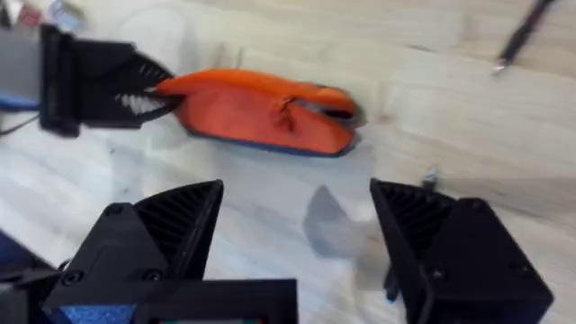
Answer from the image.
In camera coordinates, the bag at x=261, y=113 has a depth of 0.34 m.
Ranking point x=261, y=83 and point x=85, y=32 by depth, the farther comes out as point x=85, y=32.
The estimated depth of point x=261, y=274 from the camera is 0.39 m.
The range from the camera to point x=72, y=68 is 0.31 m.
Checking point x=243, y=25 against point x=537, y=95, the one with less depth is point x=537, y=95.
Point x=381, y=20 is at a depth of 0.37 m.
